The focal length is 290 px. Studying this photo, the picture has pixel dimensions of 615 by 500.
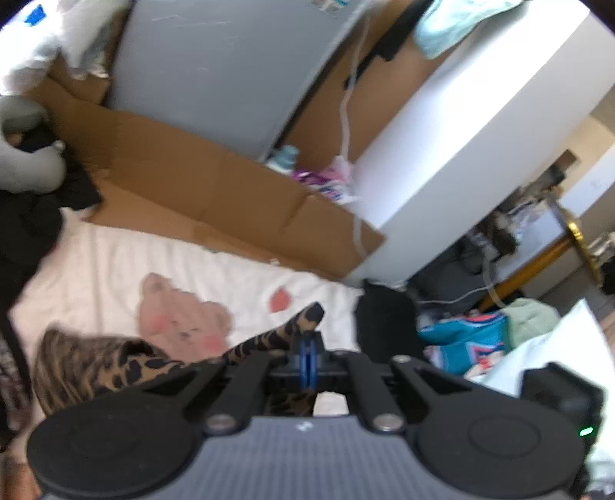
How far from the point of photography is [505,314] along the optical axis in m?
0.60

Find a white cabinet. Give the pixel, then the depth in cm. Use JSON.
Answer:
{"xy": [461, 135], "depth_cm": 51.8}

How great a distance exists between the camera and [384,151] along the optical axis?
78.5 cm

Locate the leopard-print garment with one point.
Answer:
(96, 365)

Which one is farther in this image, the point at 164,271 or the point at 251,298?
the point at 251,298

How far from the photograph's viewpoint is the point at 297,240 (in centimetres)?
75.3

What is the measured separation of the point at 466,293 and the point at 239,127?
1.08 m

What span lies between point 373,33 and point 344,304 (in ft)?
2.57

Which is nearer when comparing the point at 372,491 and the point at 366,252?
the point at 372,491

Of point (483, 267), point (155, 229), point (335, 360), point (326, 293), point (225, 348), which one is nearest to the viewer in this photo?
point (335, 360)

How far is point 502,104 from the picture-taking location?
0.42 meters

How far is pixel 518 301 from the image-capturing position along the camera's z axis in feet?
2.01

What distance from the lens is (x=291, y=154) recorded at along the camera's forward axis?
0.68 meters

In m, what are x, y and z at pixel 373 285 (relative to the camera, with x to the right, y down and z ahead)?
(0.212, 0.045, 0.846)

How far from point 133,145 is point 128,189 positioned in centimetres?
13.5

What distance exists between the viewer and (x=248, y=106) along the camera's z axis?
539 mm

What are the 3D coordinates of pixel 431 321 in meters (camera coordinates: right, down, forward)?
(0.499, 0.196, 1.010)

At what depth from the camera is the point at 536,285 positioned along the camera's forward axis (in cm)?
132.3

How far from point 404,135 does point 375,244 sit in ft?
1.11
